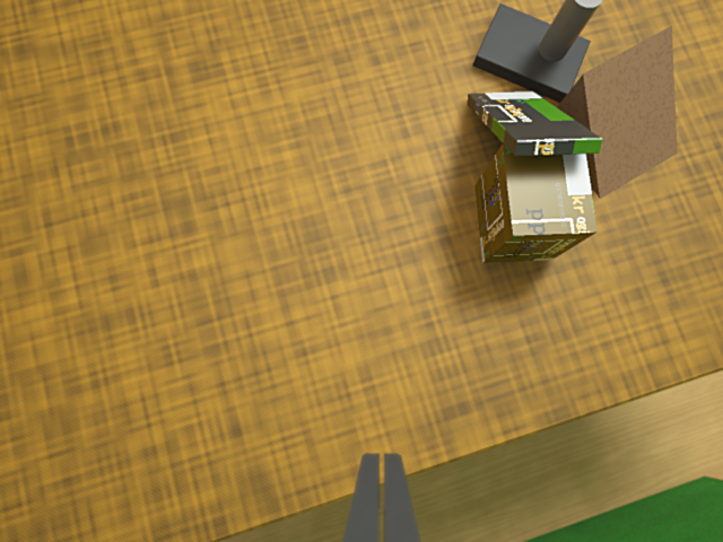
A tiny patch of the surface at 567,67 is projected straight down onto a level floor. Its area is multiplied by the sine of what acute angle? 90 deg
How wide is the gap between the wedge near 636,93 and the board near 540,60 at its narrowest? 5 millimetres
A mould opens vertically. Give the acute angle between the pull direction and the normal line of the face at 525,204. 0 deg
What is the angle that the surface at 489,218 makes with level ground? 90 deg
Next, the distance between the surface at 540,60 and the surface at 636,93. 65 millimetres
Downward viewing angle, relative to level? 77 deg
